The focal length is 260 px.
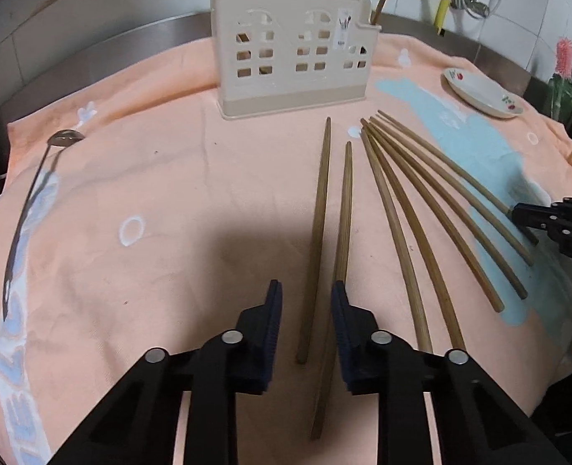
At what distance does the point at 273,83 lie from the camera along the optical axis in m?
0.240

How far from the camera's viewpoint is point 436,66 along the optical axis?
1.265 ft

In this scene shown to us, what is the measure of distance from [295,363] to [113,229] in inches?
6.51

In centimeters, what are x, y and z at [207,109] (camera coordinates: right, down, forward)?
(-9.6, -14.4, 27.1)

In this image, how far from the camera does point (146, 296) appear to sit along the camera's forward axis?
14.4cm

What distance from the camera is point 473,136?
0.274m

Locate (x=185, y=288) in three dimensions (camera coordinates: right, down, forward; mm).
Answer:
(-63, 35, 149)

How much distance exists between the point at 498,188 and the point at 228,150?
291 mm

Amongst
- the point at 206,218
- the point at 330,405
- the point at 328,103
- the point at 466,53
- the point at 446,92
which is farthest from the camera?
the point at 466,53

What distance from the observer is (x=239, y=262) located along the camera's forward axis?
6.33 inches

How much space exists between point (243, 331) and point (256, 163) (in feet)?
0.525

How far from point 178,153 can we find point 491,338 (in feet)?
0.999

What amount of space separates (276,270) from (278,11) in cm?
22.7

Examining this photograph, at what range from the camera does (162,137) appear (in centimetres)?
23.8

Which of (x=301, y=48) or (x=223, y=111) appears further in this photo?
(x=223, y=111)

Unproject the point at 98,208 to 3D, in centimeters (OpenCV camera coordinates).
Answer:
(-16.3, -1.8, 17.9)

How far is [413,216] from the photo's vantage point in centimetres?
18.2

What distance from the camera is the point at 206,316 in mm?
140

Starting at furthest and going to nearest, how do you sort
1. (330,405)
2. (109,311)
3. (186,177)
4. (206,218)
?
1. (186,177)
2. (206,218)
3. (109,311)
4. (330,405)

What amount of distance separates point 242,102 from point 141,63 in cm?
17.7

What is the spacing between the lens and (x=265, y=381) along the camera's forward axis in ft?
0.221

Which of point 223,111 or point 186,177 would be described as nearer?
point 186,177

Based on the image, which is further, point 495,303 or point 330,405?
point 495,303
